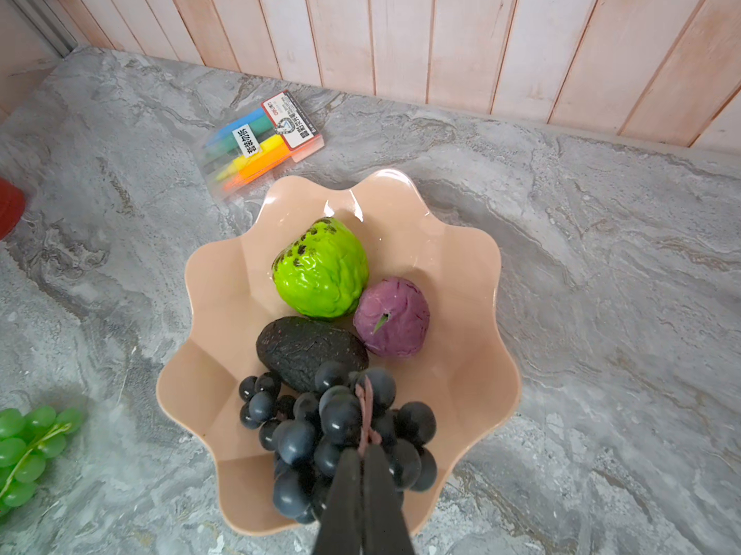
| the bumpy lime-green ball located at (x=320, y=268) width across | 7 cm. |
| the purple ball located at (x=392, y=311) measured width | 5 cm. |
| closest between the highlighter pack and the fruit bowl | The fruit bowl. |
